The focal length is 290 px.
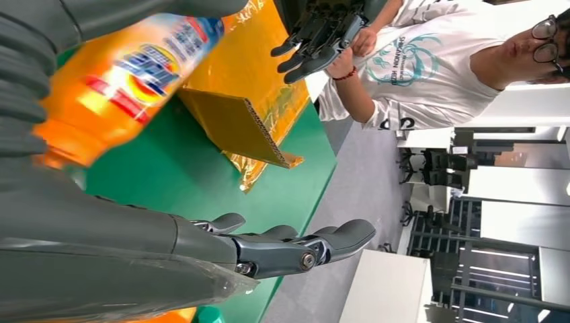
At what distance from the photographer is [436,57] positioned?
98.9cm

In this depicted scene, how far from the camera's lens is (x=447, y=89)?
98.7 centimetres

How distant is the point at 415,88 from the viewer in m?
1.032

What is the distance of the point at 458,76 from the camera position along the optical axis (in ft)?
3.135

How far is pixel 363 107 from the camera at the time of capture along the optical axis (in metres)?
1.002

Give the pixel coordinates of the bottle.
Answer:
[127, 75]

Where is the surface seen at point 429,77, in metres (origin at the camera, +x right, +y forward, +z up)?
(0.507, 1.000, 0.309)

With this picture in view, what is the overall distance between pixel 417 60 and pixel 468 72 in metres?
0.170

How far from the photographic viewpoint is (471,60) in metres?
0.931

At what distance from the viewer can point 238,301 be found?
498 mm

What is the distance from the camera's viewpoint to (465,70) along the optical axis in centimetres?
94.3

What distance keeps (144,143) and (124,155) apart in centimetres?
2.8

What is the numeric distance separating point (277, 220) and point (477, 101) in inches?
32.45

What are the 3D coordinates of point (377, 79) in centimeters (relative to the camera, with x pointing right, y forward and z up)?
(35.3, 109.1, 32.8)
